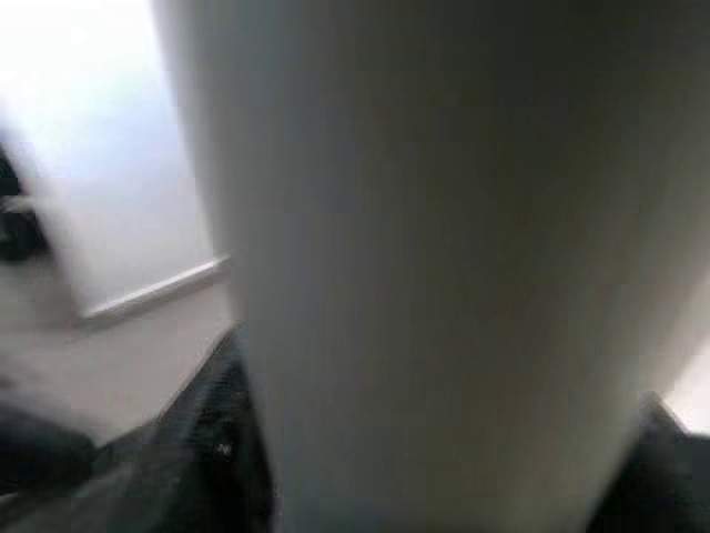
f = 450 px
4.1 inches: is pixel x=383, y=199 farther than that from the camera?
nope

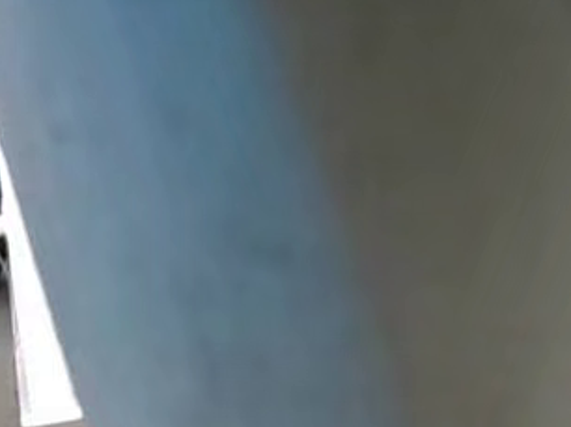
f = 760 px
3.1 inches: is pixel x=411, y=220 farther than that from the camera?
nope

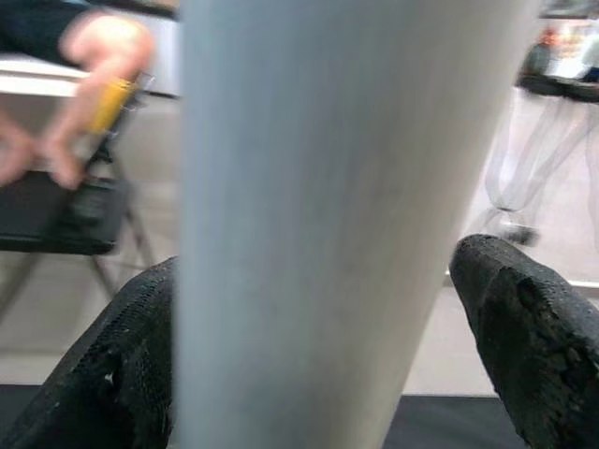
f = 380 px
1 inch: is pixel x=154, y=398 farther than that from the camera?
yep

